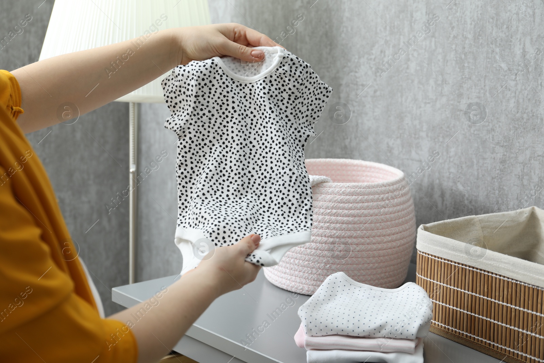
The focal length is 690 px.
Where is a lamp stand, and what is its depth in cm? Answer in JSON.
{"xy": [133, 192], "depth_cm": 167.6}
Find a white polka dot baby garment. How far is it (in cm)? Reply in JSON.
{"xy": [243, 152], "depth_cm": 102.4}
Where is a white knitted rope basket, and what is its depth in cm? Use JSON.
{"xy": [352, 228], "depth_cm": 115.0}
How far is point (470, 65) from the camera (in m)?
1.230
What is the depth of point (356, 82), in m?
1.420
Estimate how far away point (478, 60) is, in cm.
121.7
